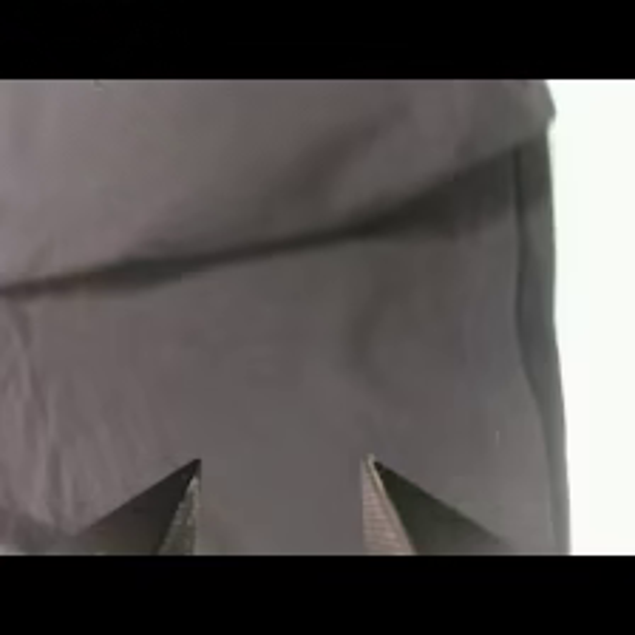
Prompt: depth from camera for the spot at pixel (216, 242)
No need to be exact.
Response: 30 cm

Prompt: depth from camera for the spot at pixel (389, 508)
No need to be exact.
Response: 16 cm

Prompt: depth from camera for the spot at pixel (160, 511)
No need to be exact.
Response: 15 cm

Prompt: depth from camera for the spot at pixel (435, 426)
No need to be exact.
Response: 25 cm

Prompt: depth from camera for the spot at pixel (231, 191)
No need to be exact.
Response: 29 cm

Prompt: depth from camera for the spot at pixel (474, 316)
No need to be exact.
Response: 23 cm

